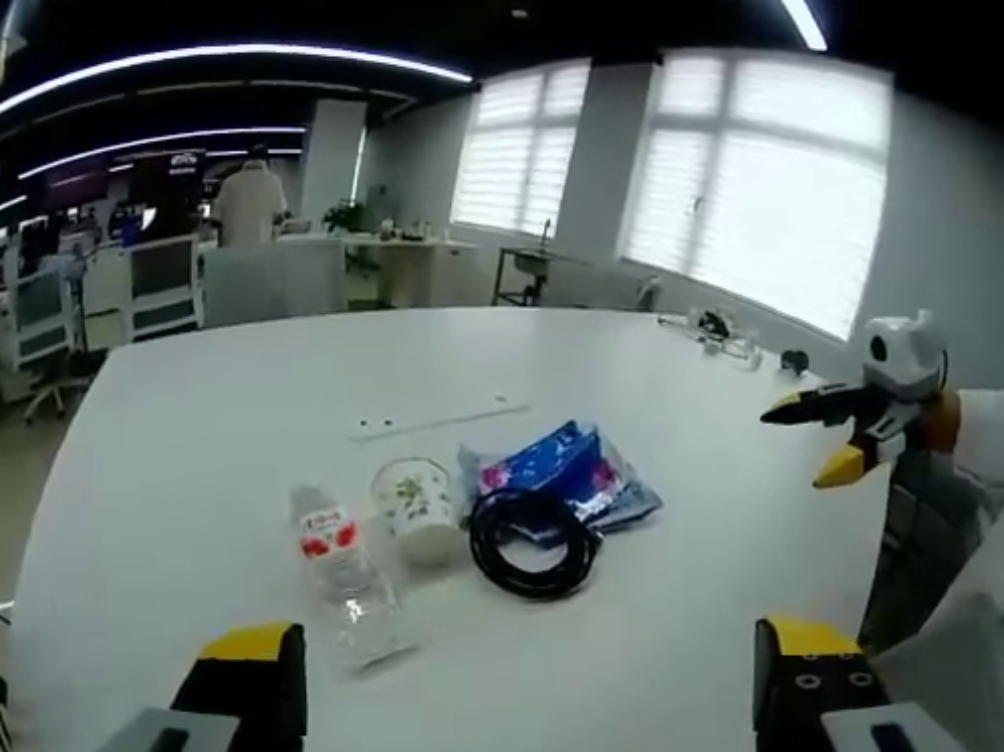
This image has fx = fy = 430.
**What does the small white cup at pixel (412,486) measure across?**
approx. 6 cm

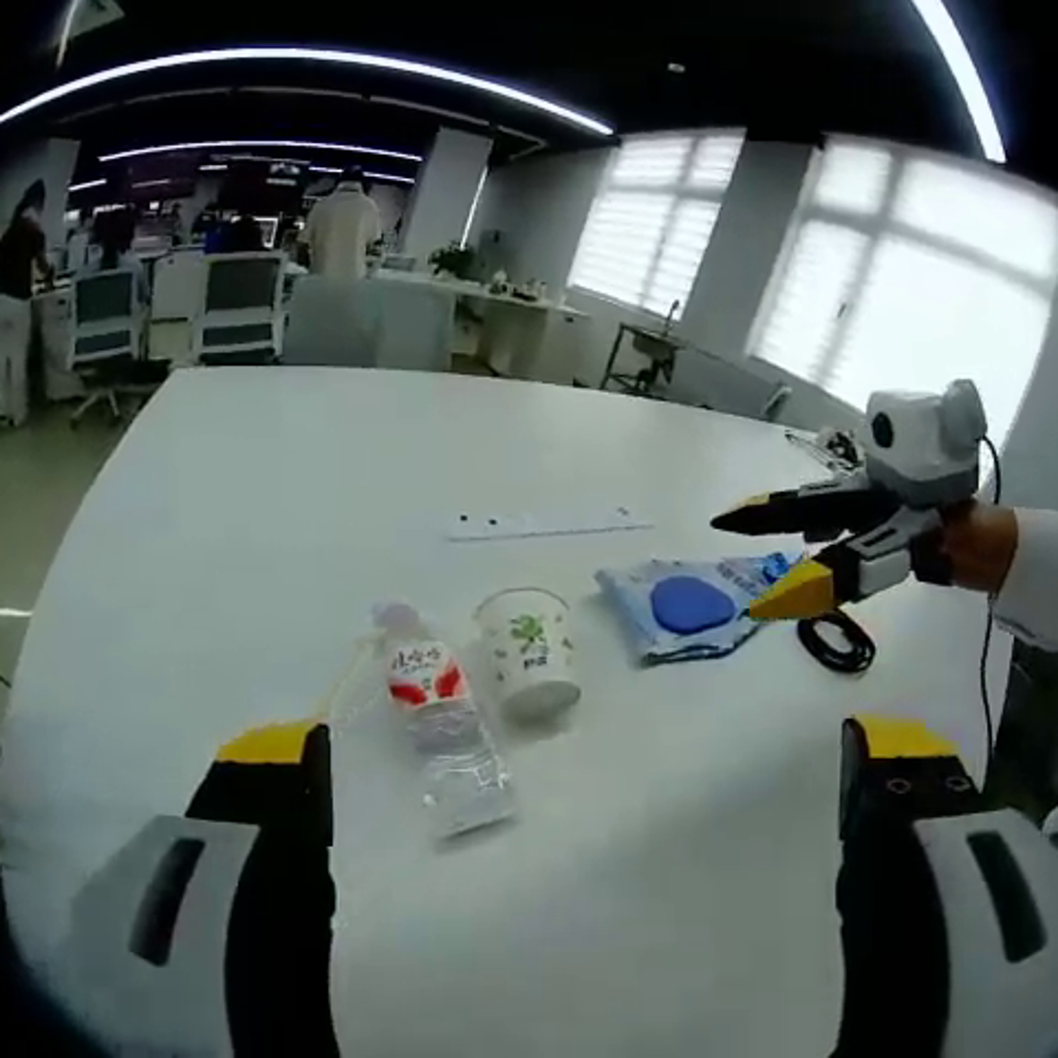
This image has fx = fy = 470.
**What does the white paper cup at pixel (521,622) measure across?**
approx. 6 cm

